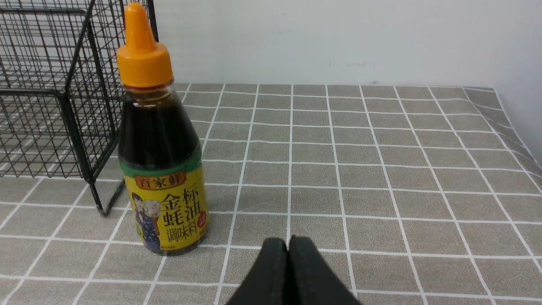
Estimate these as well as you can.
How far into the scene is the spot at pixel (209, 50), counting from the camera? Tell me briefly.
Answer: The depth of the spot at pixel (209, 50) is 21.7 in.
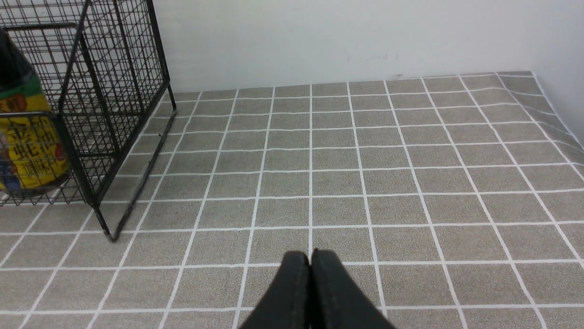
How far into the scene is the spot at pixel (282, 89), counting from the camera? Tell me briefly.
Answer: The depth of the spot at pixel (282, 89) is 22.1 in.
